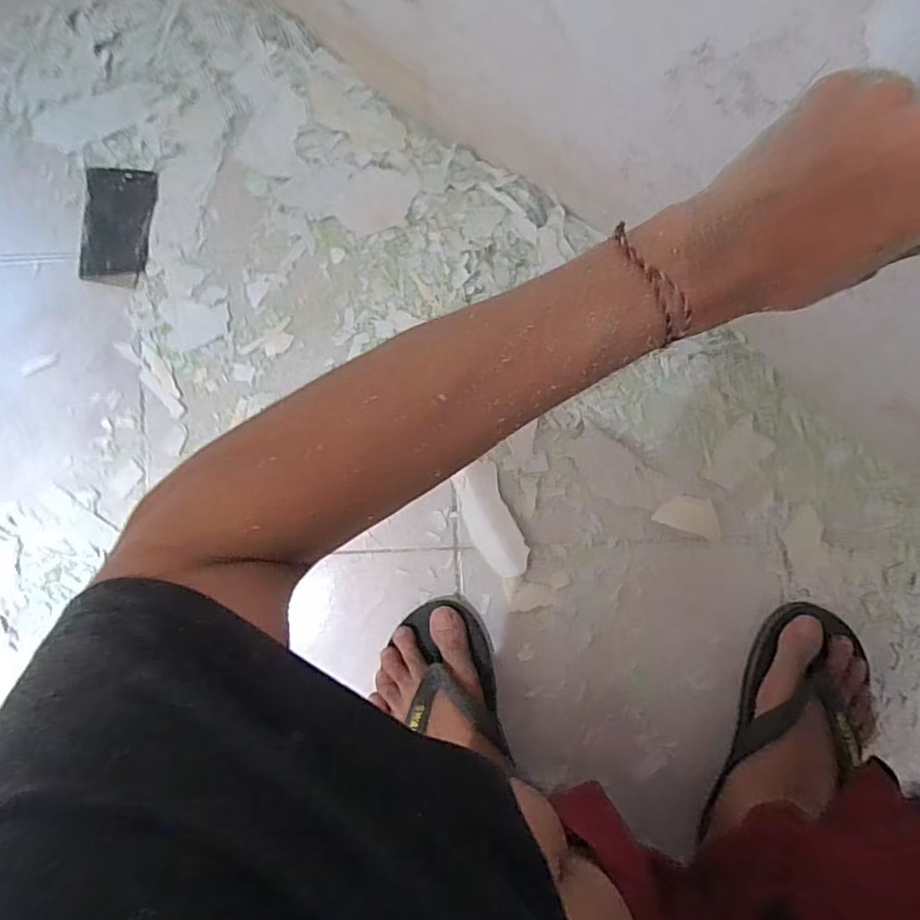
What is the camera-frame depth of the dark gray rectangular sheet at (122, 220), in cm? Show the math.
Opposite edges: (122, 168), (114, 283)
Real size across the line of sight ≈ 11.3 cm
Apparent size = √((122 - 114)² + (283 - 168)²) = 115 px
Focal length ≈ 580 px
Depth = focal length · real size / apparent size = 580 · 11.3 / 115 = 57.0 cm
